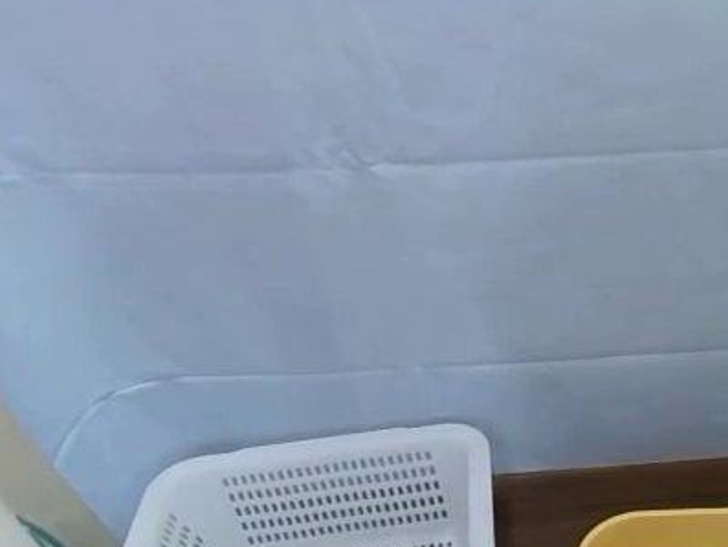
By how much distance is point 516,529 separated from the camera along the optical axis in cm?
72.9

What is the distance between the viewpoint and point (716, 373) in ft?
2.170

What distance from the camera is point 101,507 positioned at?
30.21 inches

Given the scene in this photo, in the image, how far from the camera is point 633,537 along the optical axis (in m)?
0.606

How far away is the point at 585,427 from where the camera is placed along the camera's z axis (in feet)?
2.366

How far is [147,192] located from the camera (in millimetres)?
641

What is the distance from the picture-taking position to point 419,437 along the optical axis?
714 mm

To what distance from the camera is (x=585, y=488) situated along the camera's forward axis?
77.4 cm

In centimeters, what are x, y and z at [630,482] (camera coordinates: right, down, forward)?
(24.2, 21.5, 77.2)

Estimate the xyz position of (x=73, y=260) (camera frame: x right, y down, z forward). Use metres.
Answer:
(-0.200, -0.006, 0.707)

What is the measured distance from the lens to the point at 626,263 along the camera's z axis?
0.604 m

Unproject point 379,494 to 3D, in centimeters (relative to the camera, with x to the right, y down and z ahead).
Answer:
(1.1, 20.5, 73.6)
